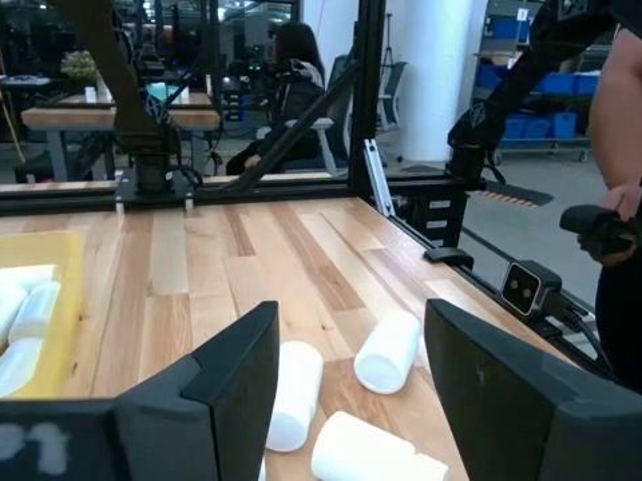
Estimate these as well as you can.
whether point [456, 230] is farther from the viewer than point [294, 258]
yes
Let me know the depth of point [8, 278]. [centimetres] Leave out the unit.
40.2
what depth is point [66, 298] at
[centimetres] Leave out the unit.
36.4
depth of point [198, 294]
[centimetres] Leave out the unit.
46.4
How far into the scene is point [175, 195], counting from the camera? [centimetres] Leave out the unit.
72.4
